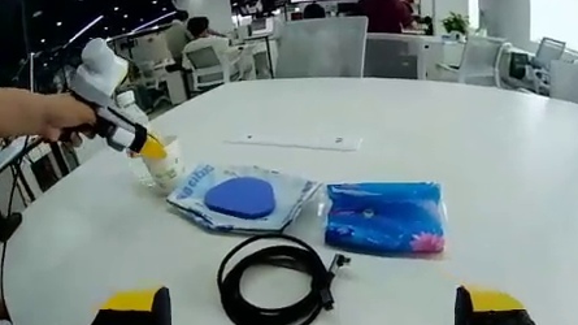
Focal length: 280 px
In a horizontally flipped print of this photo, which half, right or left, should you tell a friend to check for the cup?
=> Right
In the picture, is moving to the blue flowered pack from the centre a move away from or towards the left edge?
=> Away from
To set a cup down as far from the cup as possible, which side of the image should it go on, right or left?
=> Right
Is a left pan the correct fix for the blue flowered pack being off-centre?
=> No
